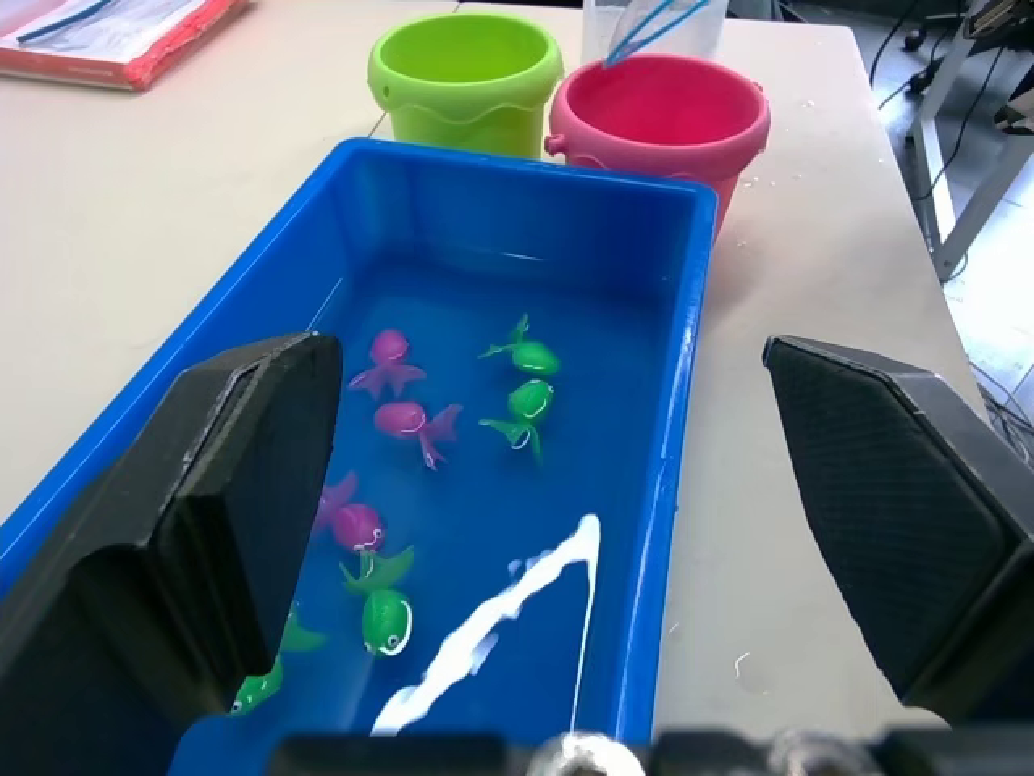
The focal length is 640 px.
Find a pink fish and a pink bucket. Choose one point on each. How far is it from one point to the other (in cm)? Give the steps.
Pink fish: at (399, 419), depth ≈ 28.6 cm
Pink bucket: at (655, 113), depth ≈ 37.3 cm
Gap across the image ≈ 22.0 cm
Depth gap = 37.3 − 28.6 = 8.7 cm
Distance = √(gap across the image² + depth gap²) = √(22.0² + 8.7²) = 23.7 cm
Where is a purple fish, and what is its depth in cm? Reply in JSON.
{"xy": [357, 529], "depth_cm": 24.9}
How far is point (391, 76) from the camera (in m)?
0.350
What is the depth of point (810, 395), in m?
0.089
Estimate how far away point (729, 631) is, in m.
0.230
